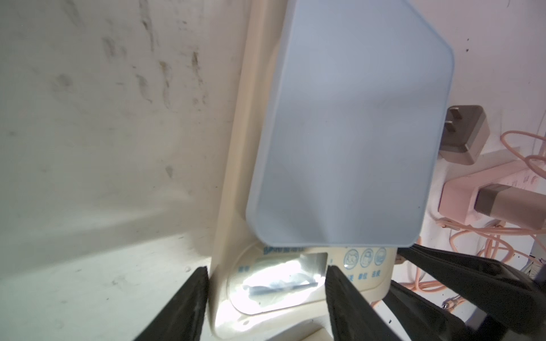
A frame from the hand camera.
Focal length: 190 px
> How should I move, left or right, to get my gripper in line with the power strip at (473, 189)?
The power strip at (473, 189)? right.
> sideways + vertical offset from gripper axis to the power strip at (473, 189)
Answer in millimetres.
It's 220 millimetres right and 25 millimetres down.
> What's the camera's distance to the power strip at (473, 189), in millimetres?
About 207 millimetres.
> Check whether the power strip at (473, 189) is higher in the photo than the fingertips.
Yes.
